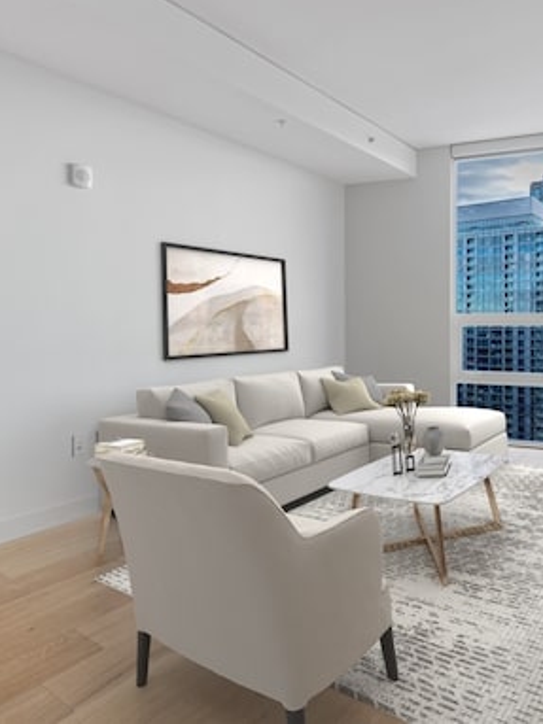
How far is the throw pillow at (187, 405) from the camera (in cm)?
384.6
